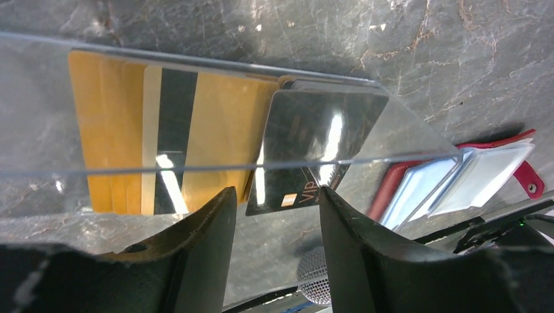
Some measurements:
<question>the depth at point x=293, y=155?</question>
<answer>155mm or so.</answer>
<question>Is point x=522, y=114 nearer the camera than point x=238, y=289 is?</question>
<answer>Yes.</answer>
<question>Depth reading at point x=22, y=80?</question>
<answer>Point x=22, y=80 sits about 97mm away.</answer>
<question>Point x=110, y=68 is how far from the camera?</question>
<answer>About 99mm from the camera.</answer>
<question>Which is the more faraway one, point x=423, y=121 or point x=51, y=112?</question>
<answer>Point x=423, y=121, I'd say.</answer>
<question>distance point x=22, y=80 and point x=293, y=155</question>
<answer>They're about 115mm apart.</answer>
